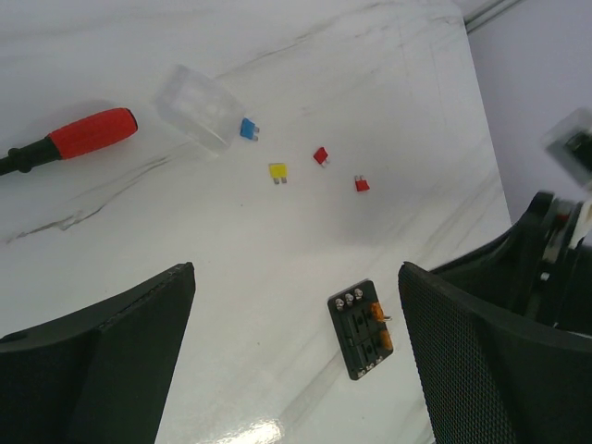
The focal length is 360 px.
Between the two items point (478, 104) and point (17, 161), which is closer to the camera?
point (17, 161)

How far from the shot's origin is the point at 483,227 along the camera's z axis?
24.16 inches

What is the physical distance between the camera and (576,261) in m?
0.213

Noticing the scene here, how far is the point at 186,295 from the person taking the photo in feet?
0.478

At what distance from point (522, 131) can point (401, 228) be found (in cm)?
45.3

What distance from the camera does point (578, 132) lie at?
0.197 meters

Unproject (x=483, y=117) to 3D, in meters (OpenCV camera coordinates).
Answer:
(0.369, -0.210, 0.708)

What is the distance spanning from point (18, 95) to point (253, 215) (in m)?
0.192

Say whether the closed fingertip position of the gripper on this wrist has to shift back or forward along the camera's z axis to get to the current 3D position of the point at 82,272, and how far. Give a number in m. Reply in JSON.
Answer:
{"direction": "forward", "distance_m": 0.093}

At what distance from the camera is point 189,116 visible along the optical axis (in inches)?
11.59

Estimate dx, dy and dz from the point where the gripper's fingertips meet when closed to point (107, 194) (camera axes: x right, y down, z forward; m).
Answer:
(-0.131, -0.039, 0.112)

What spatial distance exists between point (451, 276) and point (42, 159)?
11.72 inches

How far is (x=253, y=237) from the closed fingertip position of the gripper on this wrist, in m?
0.184

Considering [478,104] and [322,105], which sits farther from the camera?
[478,104]

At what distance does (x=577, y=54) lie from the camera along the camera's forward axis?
66.3 cm

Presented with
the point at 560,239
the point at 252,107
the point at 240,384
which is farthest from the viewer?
the point at 252,107

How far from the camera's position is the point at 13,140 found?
0.763ft

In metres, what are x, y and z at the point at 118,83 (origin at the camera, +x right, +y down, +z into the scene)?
(-0.139, -0.110, 0.281)

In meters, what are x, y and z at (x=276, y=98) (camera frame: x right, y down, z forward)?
(-0.021, -0.132, 0.381)

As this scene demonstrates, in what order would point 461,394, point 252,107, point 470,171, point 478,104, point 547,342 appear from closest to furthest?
point 547,342, point 461,394, point 252,107, point 470,171, point 478,104

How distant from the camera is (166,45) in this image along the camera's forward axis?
313 millimetres

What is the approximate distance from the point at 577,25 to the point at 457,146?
0.344 meters

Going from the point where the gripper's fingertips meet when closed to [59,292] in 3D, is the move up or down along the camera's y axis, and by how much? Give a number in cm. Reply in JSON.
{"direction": "down", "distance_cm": 2.7}

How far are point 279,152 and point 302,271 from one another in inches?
4.83

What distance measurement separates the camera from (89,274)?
0.802 ft

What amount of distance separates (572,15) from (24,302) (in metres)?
0.926

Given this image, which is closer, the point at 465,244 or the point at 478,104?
the point at 465,244
